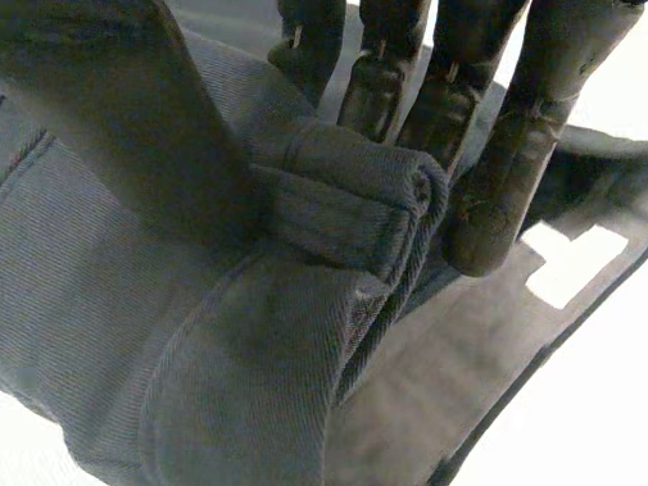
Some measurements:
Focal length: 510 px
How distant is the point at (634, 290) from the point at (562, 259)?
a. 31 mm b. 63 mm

a. 31 mm

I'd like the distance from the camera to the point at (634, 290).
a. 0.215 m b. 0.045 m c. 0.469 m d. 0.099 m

a. 0.215 m

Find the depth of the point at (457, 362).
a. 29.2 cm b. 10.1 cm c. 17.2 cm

c. 17.2 cm

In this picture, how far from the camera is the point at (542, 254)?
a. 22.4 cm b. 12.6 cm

a. 22.4 cm

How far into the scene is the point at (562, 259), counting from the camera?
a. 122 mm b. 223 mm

b. 223 mm

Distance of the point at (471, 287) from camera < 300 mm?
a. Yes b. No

a. Yes

